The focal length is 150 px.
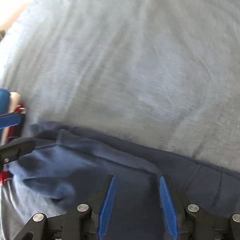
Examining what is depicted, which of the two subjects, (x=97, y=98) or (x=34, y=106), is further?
(x=34, y=106)

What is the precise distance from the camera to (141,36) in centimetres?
25.6

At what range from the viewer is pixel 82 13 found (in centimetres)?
33.6

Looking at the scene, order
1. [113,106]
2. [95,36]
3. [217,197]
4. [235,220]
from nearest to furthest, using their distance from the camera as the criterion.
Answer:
[235,220]
[217,197]
[113,106]
[95,36]

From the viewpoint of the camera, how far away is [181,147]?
0.642 ft

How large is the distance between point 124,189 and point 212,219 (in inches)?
6.24

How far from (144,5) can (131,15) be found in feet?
0.141

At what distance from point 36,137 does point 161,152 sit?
228 millimetres

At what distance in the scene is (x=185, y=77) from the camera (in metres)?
0.214

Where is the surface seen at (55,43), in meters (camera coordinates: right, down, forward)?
(-0.169, -0.198, 0.339)

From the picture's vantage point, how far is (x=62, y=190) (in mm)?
233

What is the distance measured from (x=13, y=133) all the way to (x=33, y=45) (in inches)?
10.62

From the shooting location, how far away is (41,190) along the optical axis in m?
0.253

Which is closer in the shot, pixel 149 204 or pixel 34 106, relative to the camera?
pixel 149 204

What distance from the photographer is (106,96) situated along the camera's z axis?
0.251m

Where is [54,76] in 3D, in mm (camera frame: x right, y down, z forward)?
(-142, -96, 306)

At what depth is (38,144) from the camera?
0.847ft
